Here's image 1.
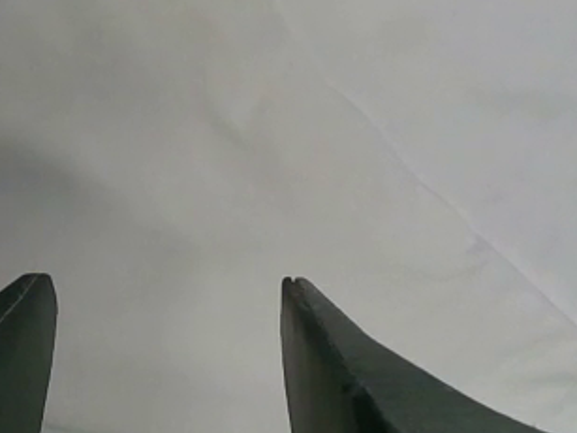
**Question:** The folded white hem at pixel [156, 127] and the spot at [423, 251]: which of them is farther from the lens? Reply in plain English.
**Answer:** Between the folded white hem at pixel [156, 127] and the spot at [423, 251], the one lying at greater depth is the spot at [423, 251].

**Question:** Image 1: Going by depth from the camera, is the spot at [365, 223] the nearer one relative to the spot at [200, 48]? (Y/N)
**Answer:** N

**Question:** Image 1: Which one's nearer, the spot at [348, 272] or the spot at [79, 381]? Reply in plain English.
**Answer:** Out of the spot at [348, 272] and the spot at [79, 381], closest to the camera is the spot at [79, 381].

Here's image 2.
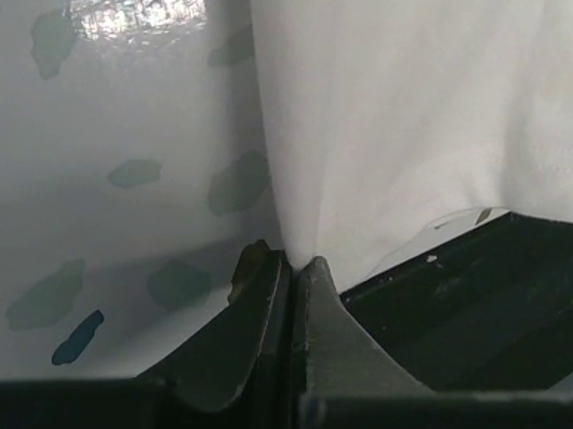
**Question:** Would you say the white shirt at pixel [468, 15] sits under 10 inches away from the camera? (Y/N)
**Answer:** Y

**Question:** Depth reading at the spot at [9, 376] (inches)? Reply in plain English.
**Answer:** The spot at [9, 376] is at a depth of 5.5 inches.

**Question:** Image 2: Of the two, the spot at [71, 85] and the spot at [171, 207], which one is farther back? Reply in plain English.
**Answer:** Looking at the spot at [71, 85] and the spot at [171, 207], the one further back is the spot at [171, 207].

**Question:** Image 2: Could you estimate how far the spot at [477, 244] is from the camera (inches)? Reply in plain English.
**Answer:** The range from the camera to the spot at [477, 244] is 8.1 inches.

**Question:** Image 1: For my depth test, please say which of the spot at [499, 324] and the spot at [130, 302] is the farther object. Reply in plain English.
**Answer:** For the spot at [499, 324] versus the spot at [130, 302], the deeper object is the spot at [499, 324].

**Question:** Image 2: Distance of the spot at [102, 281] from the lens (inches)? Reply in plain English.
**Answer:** The spot at [102, 281] is at a depth of 5.6 inches.

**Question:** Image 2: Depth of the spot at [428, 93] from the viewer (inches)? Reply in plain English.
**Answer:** The depth of the spot at [428, 93] is 6.1 inches.

